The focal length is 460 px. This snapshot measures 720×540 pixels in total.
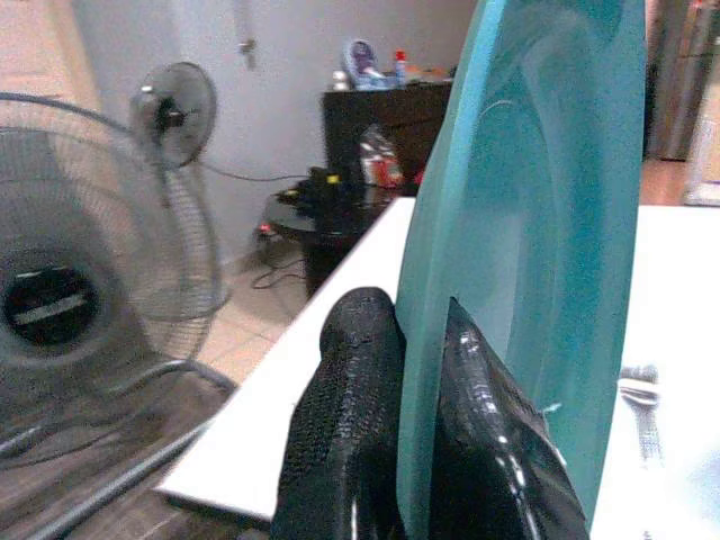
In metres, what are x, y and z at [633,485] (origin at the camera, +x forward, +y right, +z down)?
(0.284, 0.171, 0.134)

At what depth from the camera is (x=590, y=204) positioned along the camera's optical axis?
0.184 m

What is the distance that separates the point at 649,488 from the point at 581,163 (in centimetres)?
22.8

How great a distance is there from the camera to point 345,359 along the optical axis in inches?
2.64

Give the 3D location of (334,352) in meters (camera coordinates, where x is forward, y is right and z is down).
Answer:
(0.070, -0.004, 0.012)

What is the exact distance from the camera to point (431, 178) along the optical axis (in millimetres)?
68

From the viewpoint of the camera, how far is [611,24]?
0.472 ft

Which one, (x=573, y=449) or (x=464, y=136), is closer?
(x=464, y=136)

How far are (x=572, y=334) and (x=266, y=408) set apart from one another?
26.2 centimetres

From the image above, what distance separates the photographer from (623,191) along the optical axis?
18.3 cm

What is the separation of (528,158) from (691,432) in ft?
0.931

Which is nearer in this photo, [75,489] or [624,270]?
[624,270]

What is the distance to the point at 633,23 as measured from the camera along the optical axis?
14.5 cm

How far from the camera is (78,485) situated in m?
0.818

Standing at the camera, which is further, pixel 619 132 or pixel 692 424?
pixel 692 424

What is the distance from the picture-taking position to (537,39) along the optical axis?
0.429 ft

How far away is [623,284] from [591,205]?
39mm

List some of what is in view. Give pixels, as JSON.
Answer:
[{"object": "standing fan", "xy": [174, 107]}]
